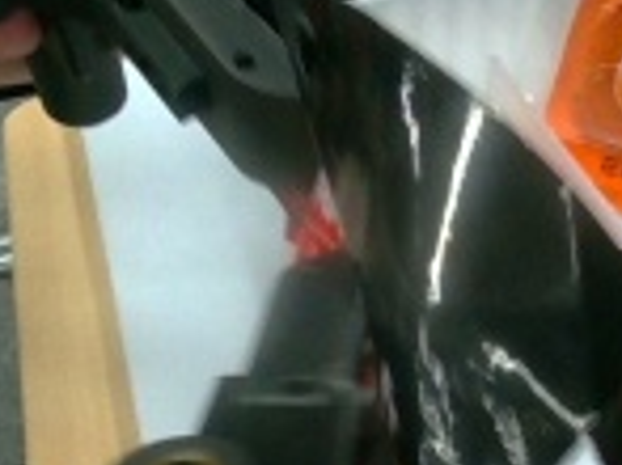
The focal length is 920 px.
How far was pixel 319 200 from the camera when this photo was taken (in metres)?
0.133

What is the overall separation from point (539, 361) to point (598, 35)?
30.4 cm

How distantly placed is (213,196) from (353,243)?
0.320 meters

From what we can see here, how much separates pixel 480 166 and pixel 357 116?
0.114 ft

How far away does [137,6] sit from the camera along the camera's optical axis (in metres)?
0.152

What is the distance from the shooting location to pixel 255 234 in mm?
393

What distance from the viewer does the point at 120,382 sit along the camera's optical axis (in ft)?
1.177

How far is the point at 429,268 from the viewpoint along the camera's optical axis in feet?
0.266

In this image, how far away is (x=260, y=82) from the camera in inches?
5.13

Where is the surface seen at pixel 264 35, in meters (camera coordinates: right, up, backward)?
(-0.006, 0.028, -0.135)

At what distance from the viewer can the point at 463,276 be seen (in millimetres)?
80

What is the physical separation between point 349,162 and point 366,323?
0.109 ft

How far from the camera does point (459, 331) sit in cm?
8.0

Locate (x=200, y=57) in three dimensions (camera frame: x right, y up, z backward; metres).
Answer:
(-0.016, 0.025, -0.137)

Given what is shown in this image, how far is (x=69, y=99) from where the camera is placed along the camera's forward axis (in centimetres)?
25.4

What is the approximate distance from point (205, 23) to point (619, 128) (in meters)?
0.263

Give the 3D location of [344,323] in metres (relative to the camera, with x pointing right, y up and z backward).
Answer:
(0.003, -0.009, -0.087)
